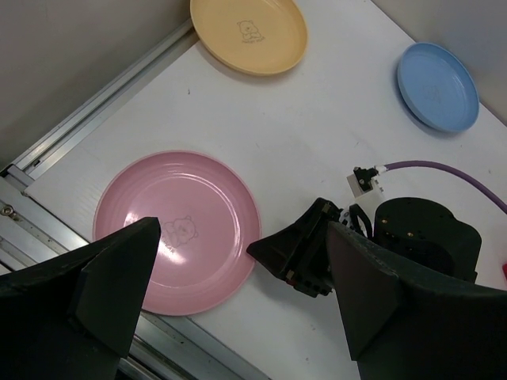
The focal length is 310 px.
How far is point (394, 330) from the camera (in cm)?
7.8
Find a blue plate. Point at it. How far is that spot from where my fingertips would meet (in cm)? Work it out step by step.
Where the fingertips would meet: pixel (240, 227), depth ~ 14.9 cm
Blue plate: pixel (437, 87), depth ~ 63.1 cm
Ahead = object depth - fingertip depth = 63.1 - 14.9 = 48.2 cm
Right of the fingertips ~ 38.3 cm
Down from the fingertips ~ -23.3 cm
Total distance = sqrt(ahead**2 + right**2 + down**2) = sqrt(48.2**2 + 38.3**2 + (-23.3)**2) = 65.8 cm
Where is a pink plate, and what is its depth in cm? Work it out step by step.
Position in the image: (203, 205)
Edges: (135, 162), (229, 296)
Size in the image = sqrt((229 - 135)**2 + (296 - 162)**2) = 164 px
Real size ~ 20.2 cm
Depth = focal length * real size / size in the image = 310 * 20.2 / 164 = 38.2 cm
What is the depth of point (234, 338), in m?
0.381
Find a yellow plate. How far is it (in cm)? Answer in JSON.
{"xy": [257, 37], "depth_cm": 51.6}
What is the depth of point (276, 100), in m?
0.497
